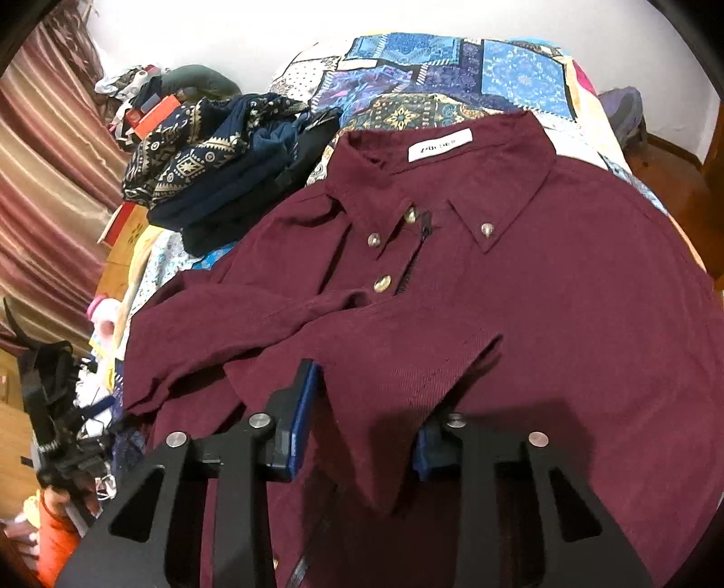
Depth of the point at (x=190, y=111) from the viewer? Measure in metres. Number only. 0.215
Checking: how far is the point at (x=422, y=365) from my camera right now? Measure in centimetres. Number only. 9.4
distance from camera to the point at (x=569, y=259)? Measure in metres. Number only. 0.128
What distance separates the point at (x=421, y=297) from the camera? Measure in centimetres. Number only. 15.2
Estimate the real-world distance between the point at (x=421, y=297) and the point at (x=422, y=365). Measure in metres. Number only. 0.064
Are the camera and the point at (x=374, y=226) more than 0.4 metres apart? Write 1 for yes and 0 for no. 0
